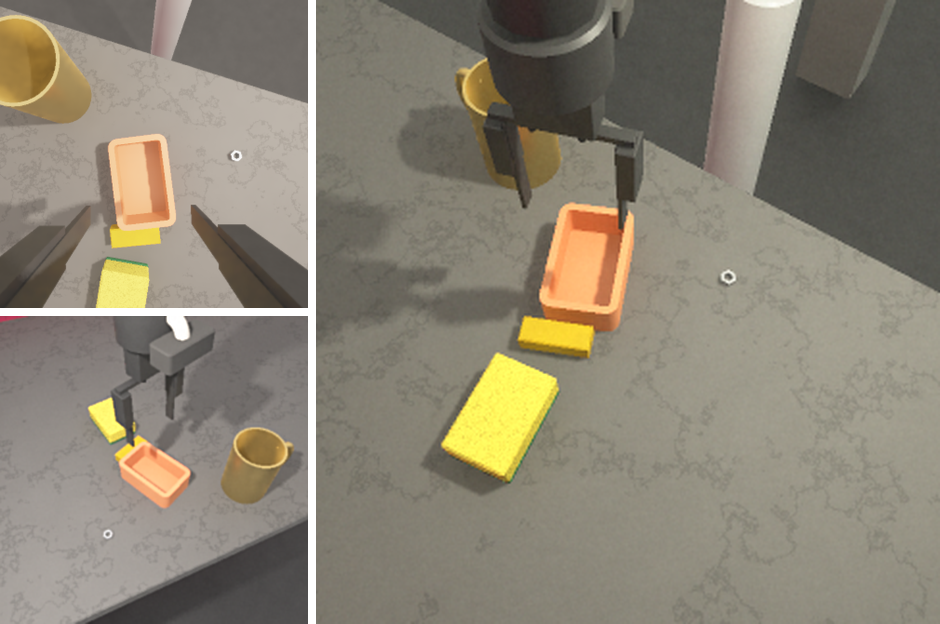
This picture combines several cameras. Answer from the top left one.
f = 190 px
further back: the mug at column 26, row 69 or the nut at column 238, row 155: the nut
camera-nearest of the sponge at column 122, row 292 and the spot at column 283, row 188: the sponge at column 122, row 292
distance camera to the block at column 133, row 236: 244 millimeters
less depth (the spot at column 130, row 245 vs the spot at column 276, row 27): the spot at column 130, row 245
